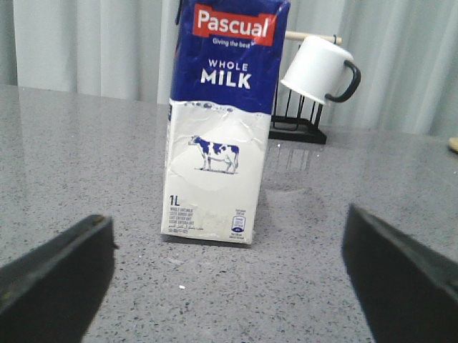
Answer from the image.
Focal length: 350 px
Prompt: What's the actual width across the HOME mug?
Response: 10.5 centimetres

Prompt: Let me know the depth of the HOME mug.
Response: 53.0 centimetres

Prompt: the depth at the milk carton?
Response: 24.1 centimetres

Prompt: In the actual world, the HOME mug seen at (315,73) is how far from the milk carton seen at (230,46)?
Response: 32.0 centimetres

